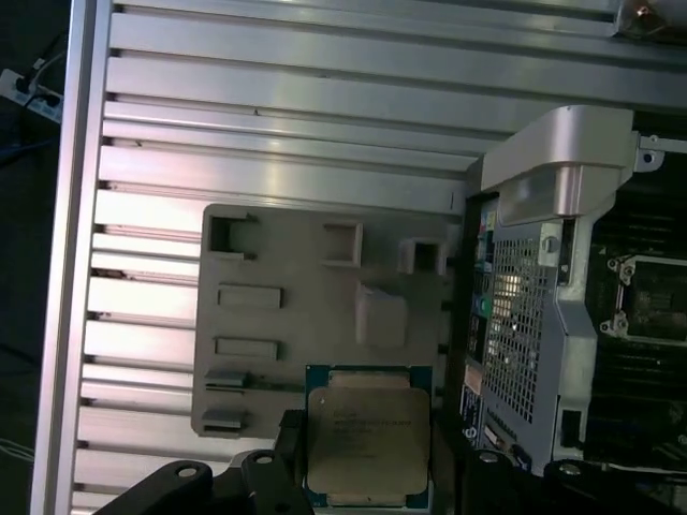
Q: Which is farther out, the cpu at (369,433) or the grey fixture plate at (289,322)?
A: The grey fixture plate is further away.
